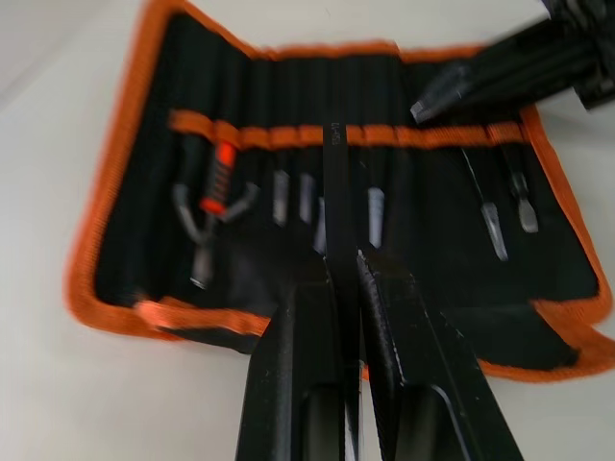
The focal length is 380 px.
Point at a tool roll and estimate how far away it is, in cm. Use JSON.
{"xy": [206, 223], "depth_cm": 17.2}
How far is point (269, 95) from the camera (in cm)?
20.3
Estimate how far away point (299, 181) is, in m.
0.18
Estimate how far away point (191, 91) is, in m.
0.19
